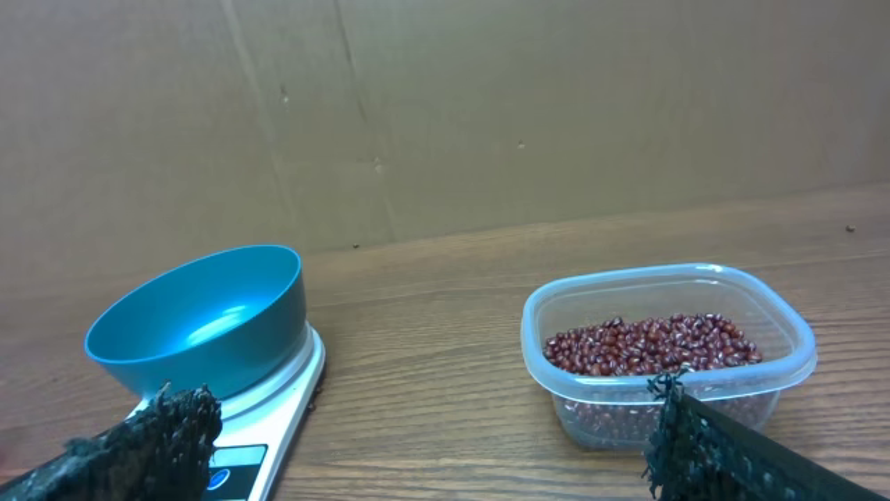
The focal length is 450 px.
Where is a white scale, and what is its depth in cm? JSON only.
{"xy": [264, 411], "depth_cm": 34.4}
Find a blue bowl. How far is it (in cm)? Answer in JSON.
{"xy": [187, 350], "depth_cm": 29.6}
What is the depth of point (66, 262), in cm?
74.2
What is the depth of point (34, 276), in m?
0.764
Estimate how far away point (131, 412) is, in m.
0.410
